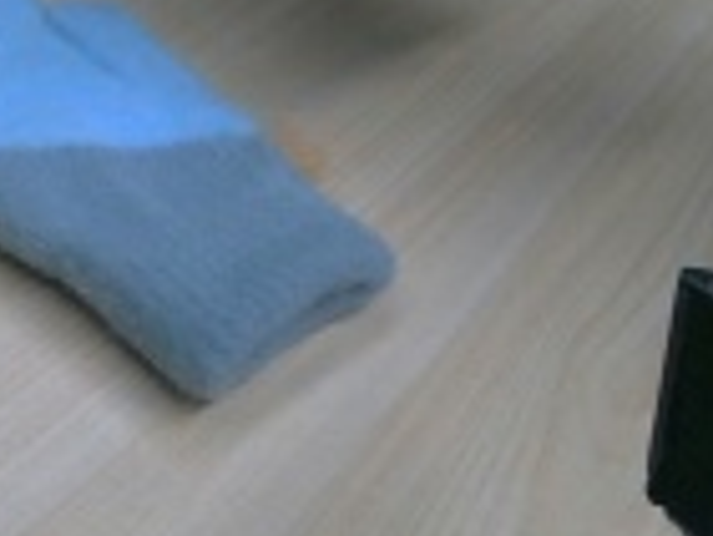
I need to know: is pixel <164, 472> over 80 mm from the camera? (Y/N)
Y.
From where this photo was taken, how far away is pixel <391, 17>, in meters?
Roughly 0.308 m.
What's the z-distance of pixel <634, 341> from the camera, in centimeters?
Roughly 23.9 cm.
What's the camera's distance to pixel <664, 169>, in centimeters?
Roughly 29.2 cm.
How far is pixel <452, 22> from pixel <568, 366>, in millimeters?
Roughly 126 mm.
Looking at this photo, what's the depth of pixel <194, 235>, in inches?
Roughly 7.7 in.
